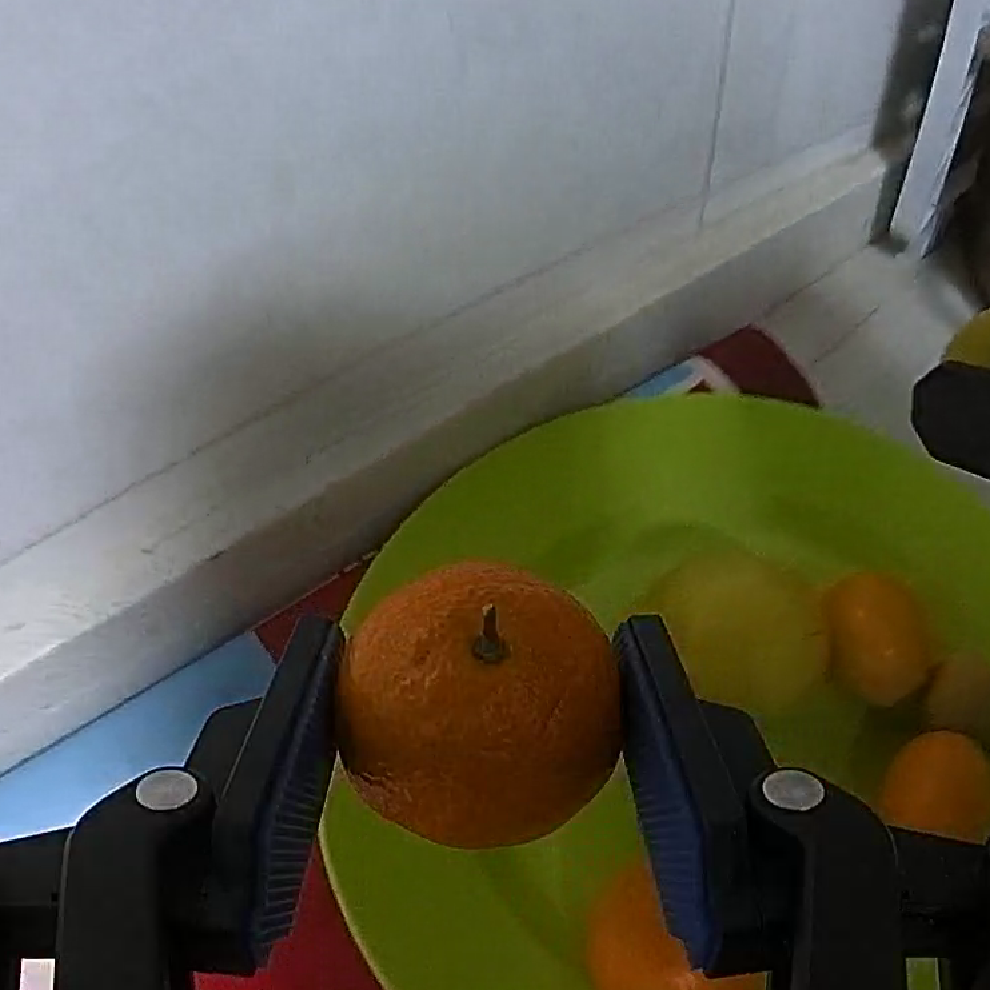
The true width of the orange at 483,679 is 0.037 m.
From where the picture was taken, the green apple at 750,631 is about 0.172 m away.
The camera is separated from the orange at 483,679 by 0.096 m.
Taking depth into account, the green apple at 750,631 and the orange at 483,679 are 0.099 m apart.
